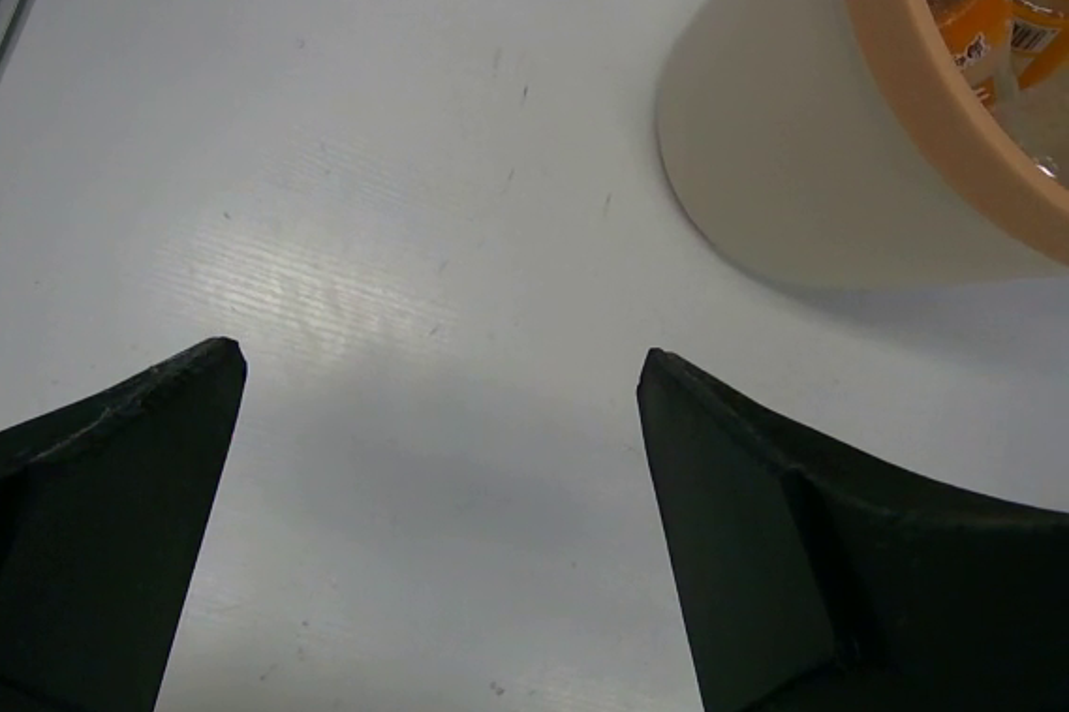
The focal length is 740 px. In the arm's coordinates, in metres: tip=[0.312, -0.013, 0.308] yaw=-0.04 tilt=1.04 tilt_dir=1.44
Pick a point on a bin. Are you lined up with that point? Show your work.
Bin: at (833, 154)
Going straight down, the gripper lands at: (385, 376)
Gap right in the picture ≈ 0.163 m
Gap up in the picture ≈ 0.084 m
Picture right, in the arm's axes = (cos(yaw), sin(yaw)) = (cos(-0.04), sin(-0.04)) = (0.999, -0.040)
Picture up, in the arm's axes = (-sin(yaw), cos(yaw)) = (0.040, 0.999)
Move = gap right × picture right + gap up × picture up = 0.163 × (0.999, -0.040) + 0.084 × (0.040, 0.999) = (0.166, 0.077) m
New position = tip + move = (0.312, -0.013) + (0.166, 0.077) = (0.478, 0.064) m
Length of the move = √(0.166² + 0.077²) = 0.183 m
Lined up (within 0.02 m)? 0.183 ≥ 0.02, so no
